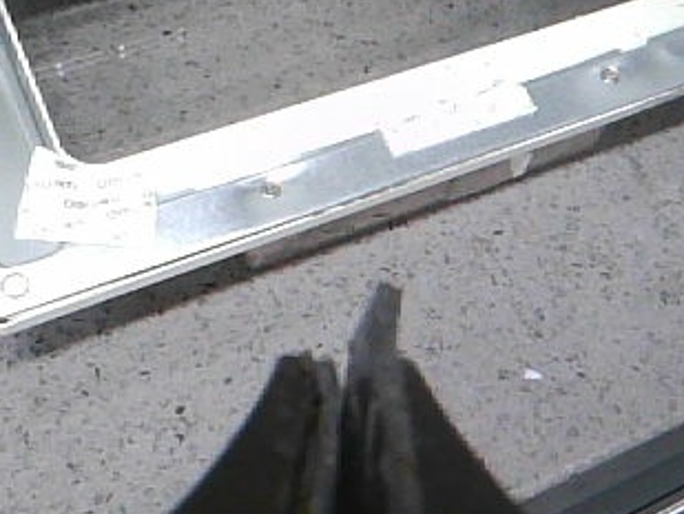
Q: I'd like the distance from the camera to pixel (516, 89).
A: 34.1 centimeters
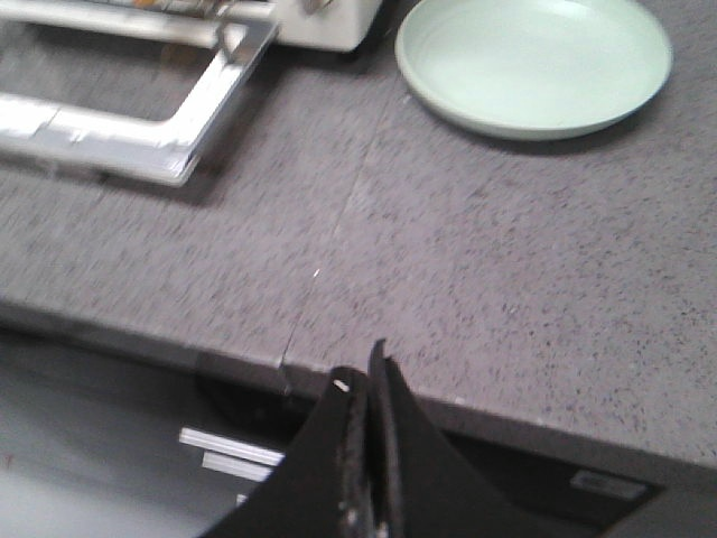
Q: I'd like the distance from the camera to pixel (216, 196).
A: 37.8 centimeters
